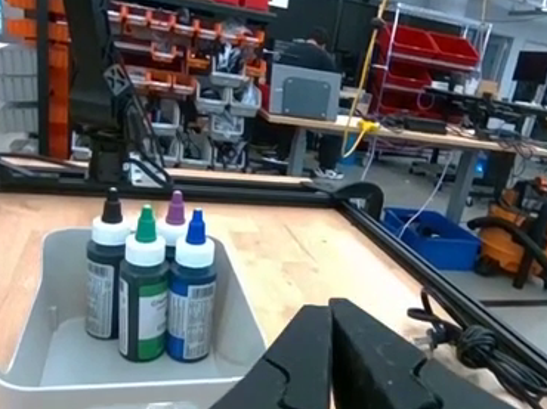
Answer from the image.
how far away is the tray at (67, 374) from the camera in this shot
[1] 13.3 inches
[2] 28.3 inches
1

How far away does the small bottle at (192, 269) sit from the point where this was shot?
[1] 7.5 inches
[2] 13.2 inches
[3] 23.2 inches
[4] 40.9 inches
2

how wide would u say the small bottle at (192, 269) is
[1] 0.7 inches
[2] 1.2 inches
2

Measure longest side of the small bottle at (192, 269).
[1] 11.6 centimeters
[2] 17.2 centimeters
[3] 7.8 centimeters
1

